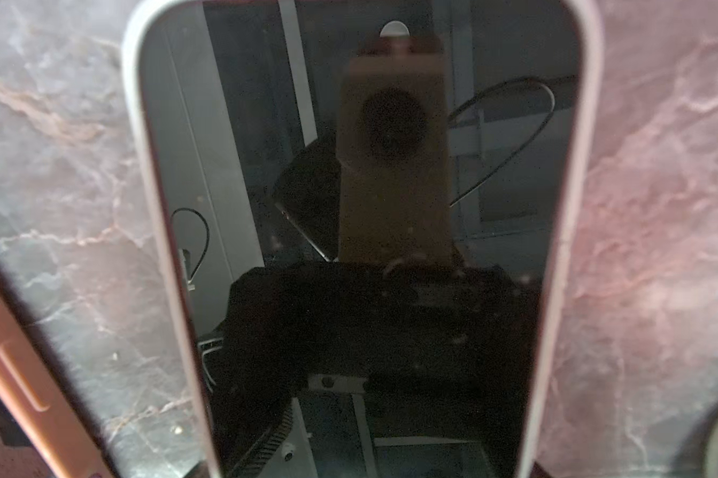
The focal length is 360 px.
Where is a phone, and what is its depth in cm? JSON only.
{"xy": [321, 77], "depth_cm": 6.5}
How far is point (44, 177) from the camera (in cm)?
7.5
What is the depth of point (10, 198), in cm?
7.7
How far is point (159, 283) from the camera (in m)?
0.082
